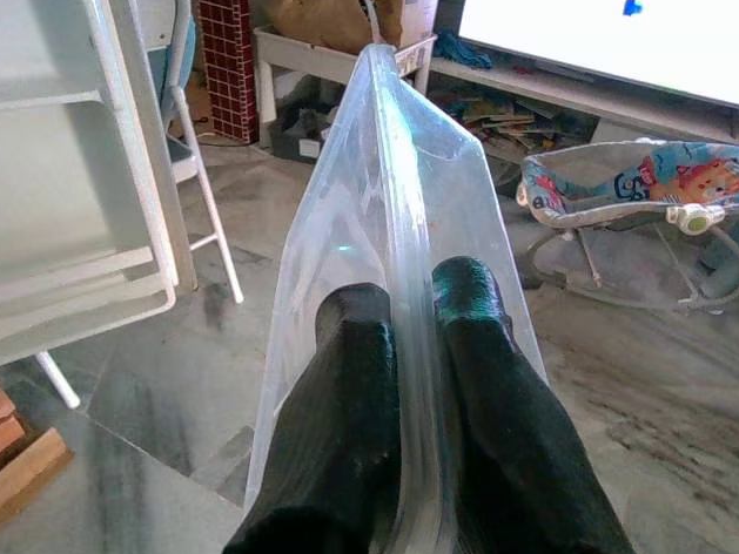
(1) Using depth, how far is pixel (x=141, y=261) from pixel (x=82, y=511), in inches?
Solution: It's about 17.2 in.
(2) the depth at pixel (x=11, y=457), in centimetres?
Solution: 75.0 cm.
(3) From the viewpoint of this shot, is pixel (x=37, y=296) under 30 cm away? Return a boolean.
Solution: False
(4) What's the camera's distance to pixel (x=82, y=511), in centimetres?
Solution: 75.8 cm or so.
